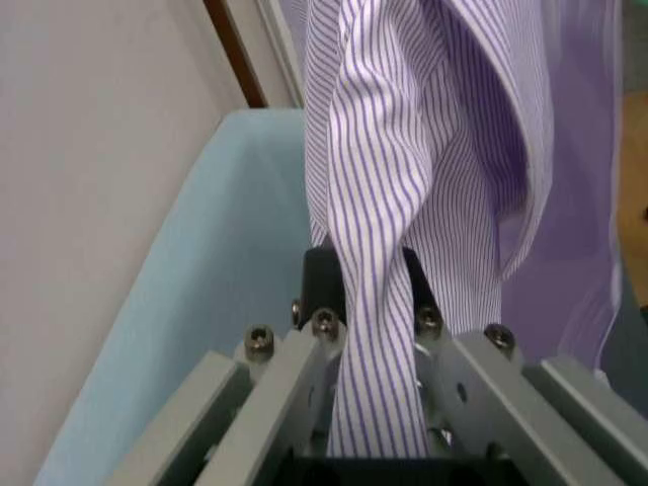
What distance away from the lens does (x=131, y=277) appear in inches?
19.77

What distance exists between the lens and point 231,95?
816 mm

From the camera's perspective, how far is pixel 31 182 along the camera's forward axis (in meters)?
0.389

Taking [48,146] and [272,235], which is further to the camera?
[272,235]

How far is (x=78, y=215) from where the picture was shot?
436mm

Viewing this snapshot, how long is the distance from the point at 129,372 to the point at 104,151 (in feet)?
0.808

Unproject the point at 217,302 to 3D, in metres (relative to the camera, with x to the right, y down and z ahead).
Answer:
(-0.172, 0.072, 0.544)

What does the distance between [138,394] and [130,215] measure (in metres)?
0.212

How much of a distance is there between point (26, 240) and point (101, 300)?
10.4cm

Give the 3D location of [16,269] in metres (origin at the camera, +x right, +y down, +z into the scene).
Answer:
(-0.341, 0.021, 0.364)

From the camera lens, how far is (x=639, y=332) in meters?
0.533

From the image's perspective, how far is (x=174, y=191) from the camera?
23.88 inches

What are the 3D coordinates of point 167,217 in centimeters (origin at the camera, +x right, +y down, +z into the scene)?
(-27.0, -3.6, 57.5)

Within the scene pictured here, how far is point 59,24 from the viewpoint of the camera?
443 mm

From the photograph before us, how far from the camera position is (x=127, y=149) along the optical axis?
0.520m

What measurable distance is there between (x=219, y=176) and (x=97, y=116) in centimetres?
20.5

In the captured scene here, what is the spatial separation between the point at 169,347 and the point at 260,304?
20.8 cm

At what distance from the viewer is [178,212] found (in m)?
0.574

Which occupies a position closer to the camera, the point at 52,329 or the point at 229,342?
the point at 52,329

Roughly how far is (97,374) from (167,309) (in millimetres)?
103

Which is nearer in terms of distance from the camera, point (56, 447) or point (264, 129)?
point (56, 447)
